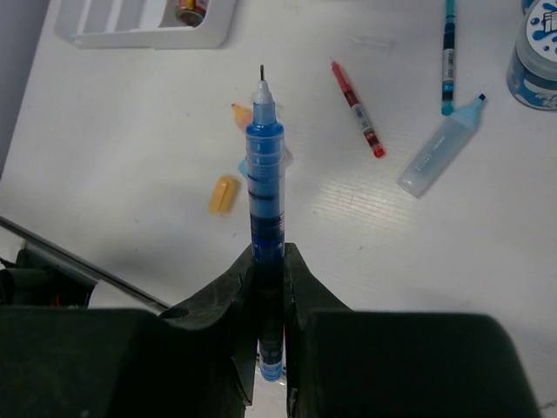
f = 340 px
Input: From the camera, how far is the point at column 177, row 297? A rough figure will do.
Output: Somewhere near 16 in.
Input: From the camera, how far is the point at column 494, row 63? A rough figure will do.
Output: Somewhere near 12 in.
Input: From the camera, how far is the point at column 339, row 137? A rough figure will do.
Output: Somewhere near 14 in.
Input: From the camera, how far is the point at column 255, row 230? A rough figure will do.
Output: Somewhere near 4 in.
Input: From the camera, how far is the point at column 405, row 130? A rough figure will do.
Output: Somewhere near 13 in.
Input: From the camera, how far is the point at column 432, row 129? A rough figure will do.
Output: Somewhere near 12 in.
